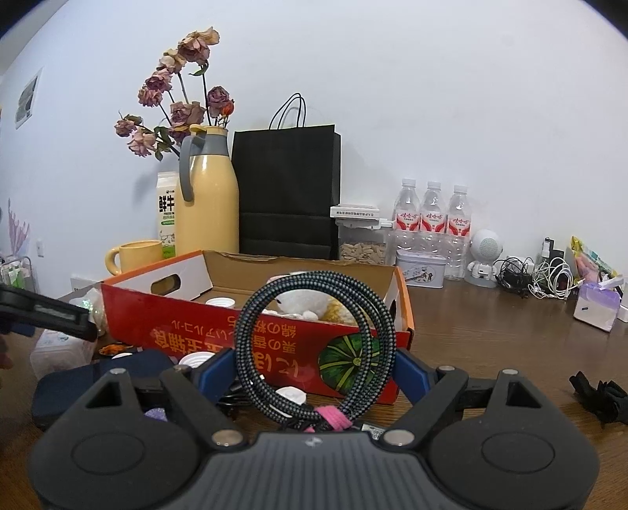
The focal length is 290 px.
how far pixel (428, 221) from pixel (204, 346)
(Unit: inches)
21.9
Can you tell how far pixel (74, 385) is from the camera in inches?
6.5
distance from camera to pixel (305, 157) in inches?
23.2
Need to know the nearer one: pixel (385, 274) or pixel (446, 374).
pixel (446, 374)
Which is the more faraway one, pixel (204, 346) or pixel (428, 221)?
pixel (428, 221)
